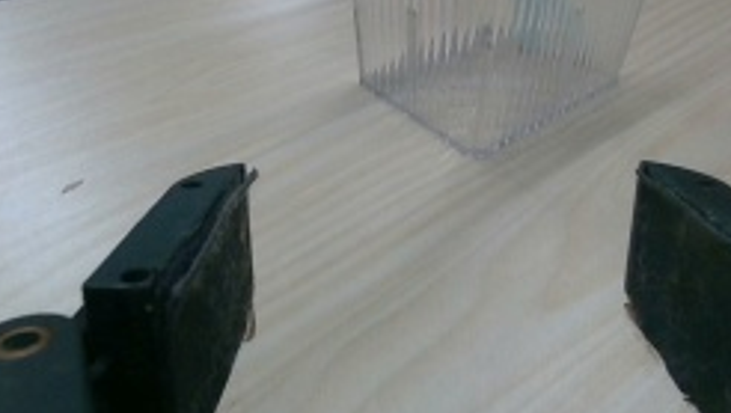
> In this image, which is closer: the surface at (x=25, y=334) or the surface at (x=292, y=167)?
surface at (x=25, y=334)
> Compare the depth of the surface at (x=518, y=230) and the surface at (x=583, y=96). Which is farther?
surface at (x=583, y=96)
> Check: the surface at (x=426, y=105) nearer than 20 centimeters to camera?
No
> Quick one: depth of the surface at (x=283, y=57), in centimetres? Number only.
31.6
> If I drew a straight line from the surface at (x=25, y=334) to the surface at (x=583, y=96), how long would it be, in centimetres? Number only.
25.5
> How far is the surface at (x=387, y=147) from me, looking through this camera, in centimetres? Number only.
26.1
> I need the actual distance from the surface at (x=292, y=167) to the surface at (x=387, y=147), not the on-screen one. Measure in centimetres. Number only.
4.0
